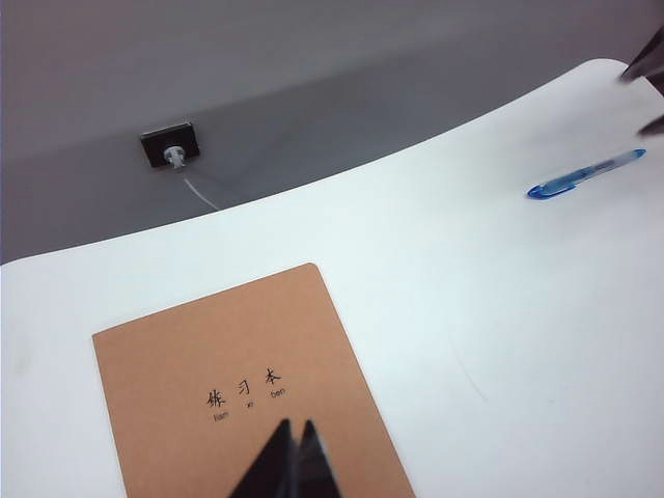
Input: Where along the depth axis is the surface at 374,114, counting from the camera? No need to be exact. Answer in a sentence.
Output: The estimated depth of the surface at 374,114 from the camera is 983mm.
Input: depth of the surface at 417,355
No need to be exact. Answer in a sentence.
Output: The surface at 417,355 is at a depth of 385mm.
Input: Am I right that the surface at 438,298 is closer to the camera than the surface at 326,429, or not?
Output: no
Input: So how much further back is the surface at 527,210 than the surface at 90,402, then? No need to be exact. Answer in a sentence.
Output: From the viewpoint, the surface at 527,210 is farther than the surface at 90,402 by approximately 116mm.
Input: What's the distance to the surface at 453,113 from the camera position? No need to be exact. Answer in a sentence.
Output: The z-distance from the camera to the surface at 453,113 is 1105mm.
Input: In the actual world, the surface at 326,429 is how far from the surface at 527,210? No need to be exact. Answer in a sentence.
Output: A straight line from the surface at 326,429 to the surface at 527,210 would be 280mm long.
